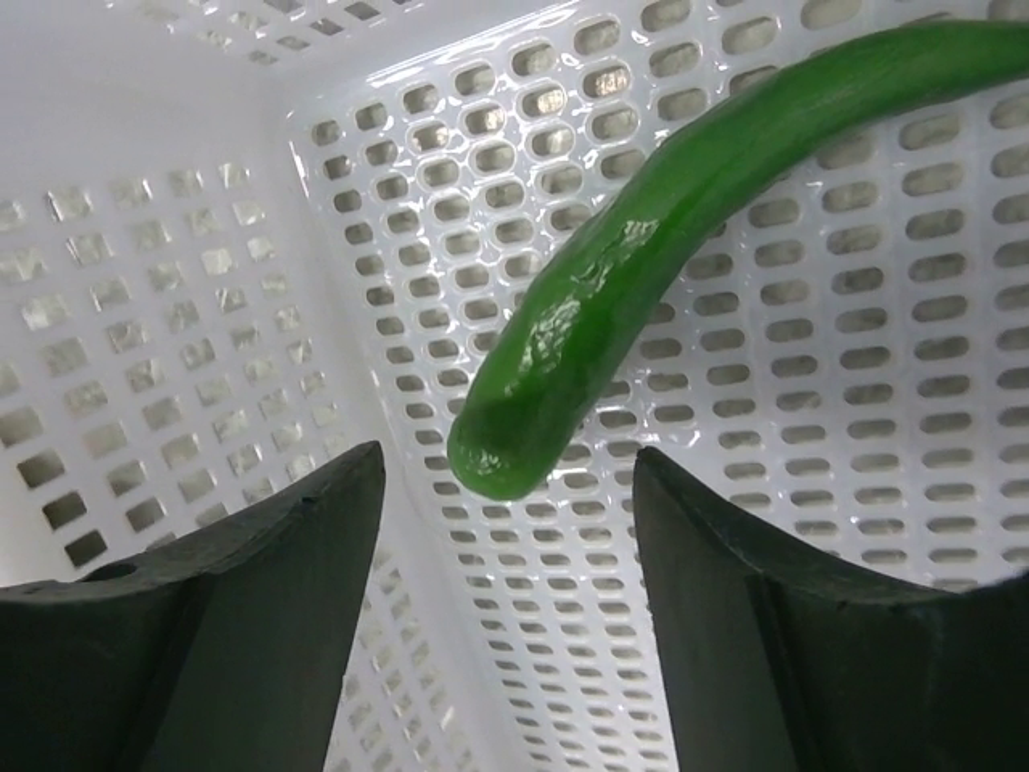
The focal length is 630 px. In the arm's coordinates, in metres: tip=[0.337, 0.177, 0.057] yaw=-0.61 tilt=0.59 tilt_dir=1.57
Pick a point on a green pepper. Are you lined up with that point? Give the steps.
Green pepper: pixel (581, 317)
Where the gripper would land: (503, 461)
Offset right in the picture ≈ 0.016 m
Offset up in the picture ≈ 0.036 m
Picture right, in the arm's axes = (cos(yaw), sin(yaw)) = (cos(-0.61), sin(-0.61)) = (0.820, -0.573)
Picture up, in the arm's axes = (-sin(yaw), cos(yaw)) = (0.573, 0.820)
Move = offset right × picture right + offset up × picture up = 0.016 × (0.820, -0.573) + 0.036 × (0.573, 0.820) = (0.034, 0.020) m
New position = tip + move = (0.337, 0.177) + (0.034, 0.020) = (0.371, 0.197) m
Length of the move = √(0.034² + 0.020²) = 0.039 m
Lined up (within 0.02 m)? 0.039 ≥ 0.02, so no
